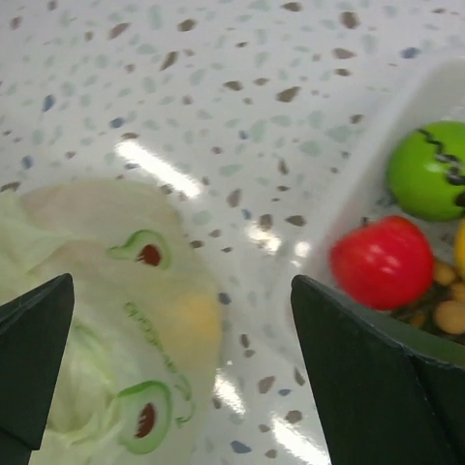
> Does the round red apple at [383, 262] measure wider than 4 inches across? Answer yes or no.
no
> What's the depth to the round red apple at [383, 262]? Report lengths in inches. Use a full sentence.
The z-distance from the camera to the round red apple at [383, 262] is 11 inches.
